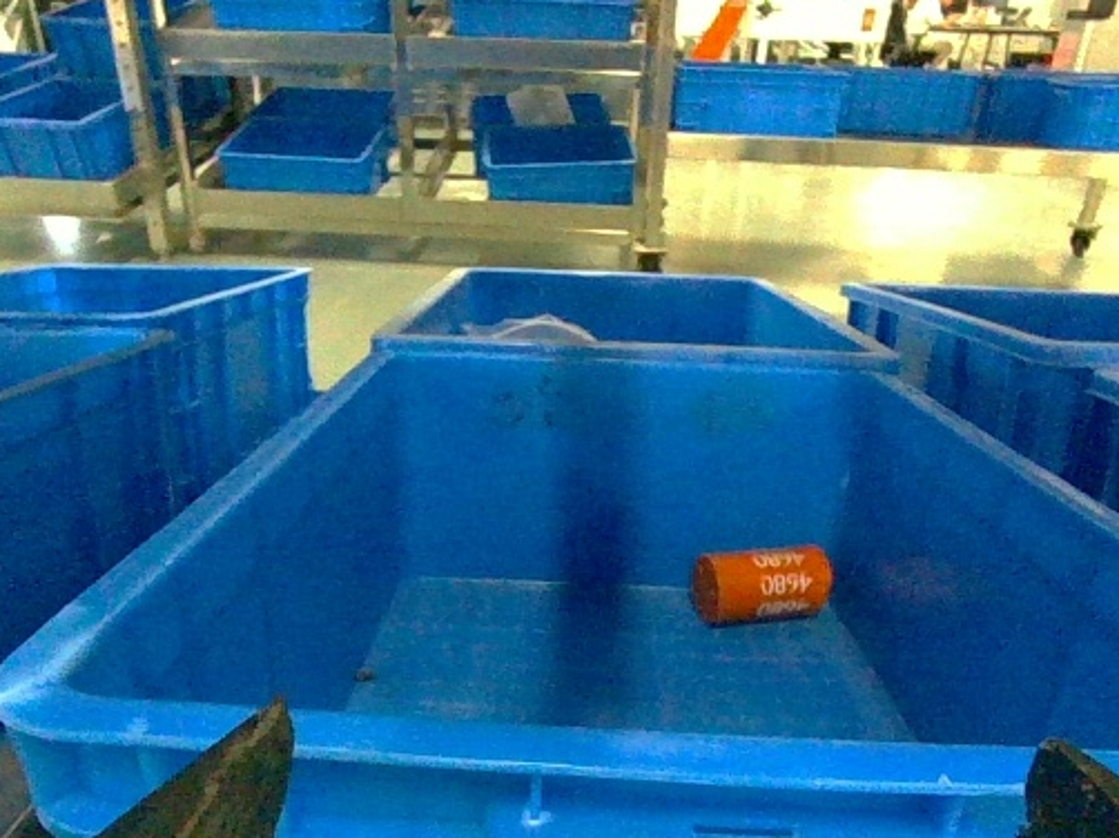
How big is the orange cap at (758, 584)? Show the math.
Real span ≈ 8.7 cm
Edges: (691, 590), (831, 578)
Span in pixels = sqrt((831 - 691)^2 + (590 - 578)^2) = 141 px
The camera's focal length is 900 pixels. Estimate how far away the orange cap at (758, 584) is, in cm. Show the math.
Distance = focal length * real span / span in pixels = 900 * 8.7 / 141 = 55.5 cm
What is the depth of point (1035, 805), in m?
0.098
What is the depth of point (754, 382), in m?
0.560
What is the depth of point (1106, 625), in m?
0.294
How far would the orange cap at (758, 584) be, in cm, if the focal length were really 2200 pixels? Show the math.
Distance = focal length * real span / span in pixels = 2200 * 8.7 / 141 = 135.7 cm
